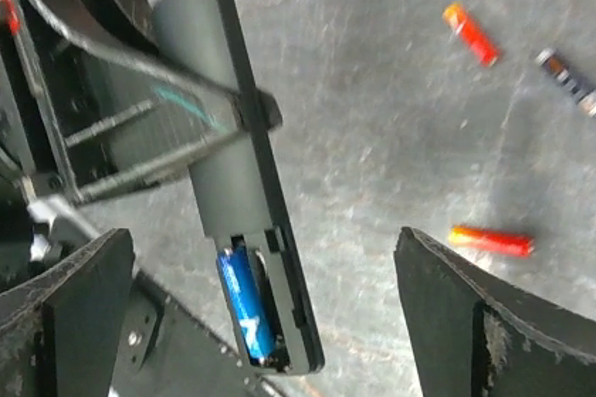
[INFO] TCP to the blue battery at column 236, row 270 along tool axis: 2cm.
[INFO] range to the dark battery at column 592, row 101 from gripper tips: 21cm.
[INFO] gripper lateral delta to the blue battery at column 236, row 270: Left 1cm.
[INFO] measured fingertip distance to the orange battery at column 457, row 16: 23cm.
